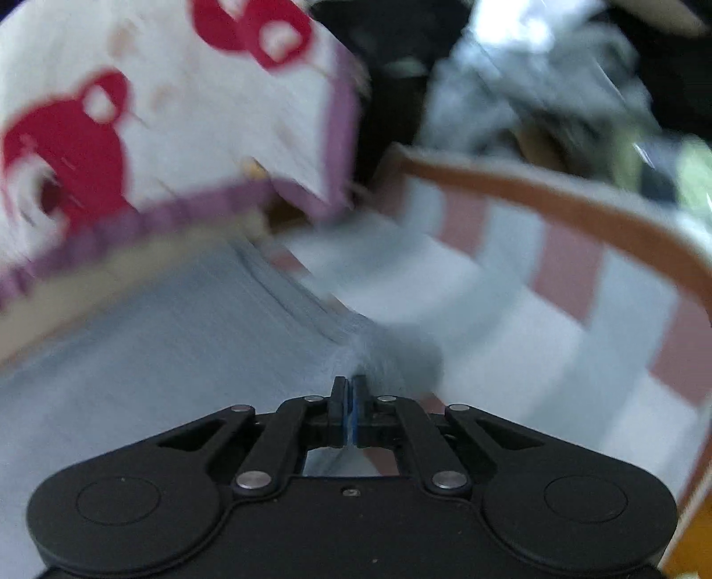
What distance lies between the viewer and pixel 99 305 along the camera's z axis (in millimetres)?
358

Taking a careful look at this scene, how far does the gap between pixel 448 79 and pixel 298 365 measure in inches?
11.87

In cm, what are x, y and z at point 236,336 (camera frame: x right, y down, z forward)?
(-10.8, 2.5, 31.0)

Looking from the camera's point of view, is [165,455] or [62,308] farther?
[62,308]

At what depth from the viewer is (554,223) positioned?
0.716 feet

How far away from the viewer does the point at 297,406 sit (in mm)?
95

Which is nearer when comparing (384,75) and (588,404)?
(588,404)

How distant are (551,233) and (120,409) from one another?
40.2cm

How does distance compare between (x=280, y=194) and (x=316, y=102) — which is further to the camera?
(x=280, y=194)

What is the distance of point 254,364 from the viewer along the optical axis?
280 millimetres

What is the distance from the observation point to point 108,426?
230 millimetres

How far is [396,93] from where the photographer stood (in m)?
0.322

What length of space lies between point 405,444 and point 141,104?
0.409 m

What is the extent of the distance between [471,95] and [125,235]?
41.3 centimetres

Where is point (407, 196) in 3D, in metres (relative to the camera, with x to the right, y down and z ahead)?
(0.074, -0.140, 0.392)

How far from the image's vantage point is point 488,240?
0.956 feet

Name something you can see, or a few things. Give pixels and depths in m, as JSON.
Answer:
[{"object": "checked sheet", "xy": [556, 338], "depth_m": 0.224}, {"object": "wooden rail", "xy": [578, 209], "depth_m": 0.189}, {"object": "grey garment", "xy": [177, 356], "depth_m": 0.294}]

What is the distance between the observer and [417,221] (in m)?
0.383
